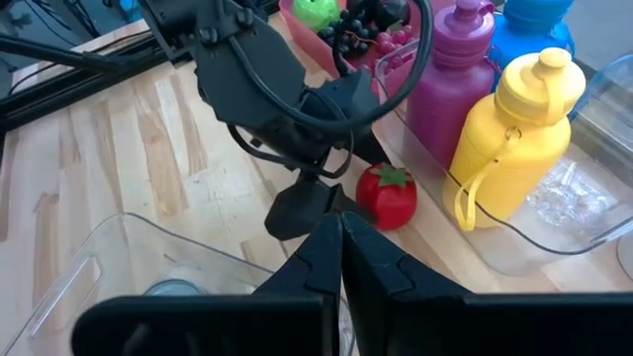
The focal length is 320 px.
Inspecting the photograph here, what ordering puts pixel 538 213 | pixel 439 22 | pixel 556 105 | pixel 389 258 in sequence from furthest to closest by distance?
pixel 538 213
pixel 439 22
pixel 556 105
pixel 389 258

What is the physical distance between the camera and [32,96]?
0.58 metres

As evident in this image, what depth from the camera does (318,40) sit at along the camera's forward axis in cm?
45.2

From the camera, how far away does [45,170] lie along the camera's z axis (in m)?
0.50

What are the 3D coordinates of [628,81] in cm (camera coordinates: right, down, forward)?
(37.8, -11.4, 38.4)

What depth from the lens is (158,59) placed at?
0.59 meters

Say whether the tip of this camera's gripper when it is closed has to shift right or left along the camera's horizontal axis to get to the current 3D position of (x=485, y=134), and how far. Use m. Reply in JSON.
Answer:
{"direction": "right", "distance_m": 0.118}

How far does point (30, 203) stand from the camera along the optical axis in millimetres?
467

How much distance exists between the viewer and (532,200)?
0.35 meters

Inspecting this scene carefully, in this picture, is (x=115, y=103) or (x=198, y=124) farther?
(x=115, y=103)

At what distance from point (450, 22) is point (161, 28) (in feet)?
0.71

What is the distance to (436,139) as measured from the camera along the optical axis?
0.30m

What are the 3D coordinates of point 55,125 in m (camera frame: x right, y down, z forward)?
(-0.452, -0.089, 0.554)

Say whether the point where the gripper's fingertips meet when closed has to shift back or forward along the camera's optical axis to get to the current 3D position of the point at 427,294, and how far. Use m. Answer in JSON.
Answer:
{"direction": "back", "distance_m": 0.051}

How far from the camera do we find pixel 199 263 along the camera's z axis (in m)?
0.38

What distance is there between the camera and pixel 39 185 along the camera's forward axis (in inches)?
18.99

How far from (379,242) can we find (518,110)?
0.18 metres

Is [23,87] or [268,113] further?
[23,87]

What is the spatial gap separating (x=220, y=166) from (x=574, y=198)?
1.394 ft

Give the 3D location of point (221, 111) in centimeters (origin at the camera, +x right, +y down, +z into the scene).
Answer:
(-5.8, -4.0, 19.7)

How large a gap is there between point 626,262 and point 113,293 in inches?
21.15

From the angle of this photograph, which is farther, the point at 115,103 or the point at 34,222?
the point at 115,103

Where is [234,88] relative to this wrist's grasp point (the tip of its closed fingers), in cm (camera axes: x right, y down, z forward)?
(-6.0, -7.2, 8.7)

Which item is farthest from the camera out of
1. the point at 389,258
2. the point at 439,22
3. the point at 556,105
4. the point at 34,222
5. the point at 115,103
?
the point at 115,103

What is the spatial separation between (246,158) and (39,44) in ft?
1.27

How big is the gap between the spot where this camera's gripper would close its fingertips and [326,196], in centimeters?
16.1

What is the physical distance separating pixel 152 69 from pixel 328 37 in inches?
13.52
